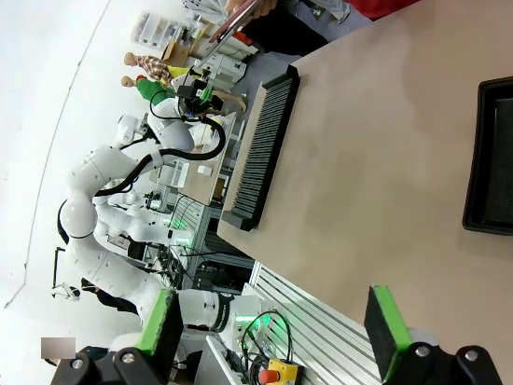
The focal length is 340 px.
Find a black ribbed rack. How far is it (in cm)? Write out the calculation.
Pixel: (243, 215)
Endpoints: (237, 227), (289, 65)
Size in pixels = sqrt((289 - 237)^2 + (227 - 65)^2) = 170 px
True size: about 48.2 cm
Depth = focal length * true size / size in pixels = 340 * 48.2 / 170 = 96.4 cm
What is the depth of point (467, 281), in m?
0.342
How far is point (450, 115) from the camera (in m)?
0.425
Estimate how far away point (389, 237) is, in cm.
48.4
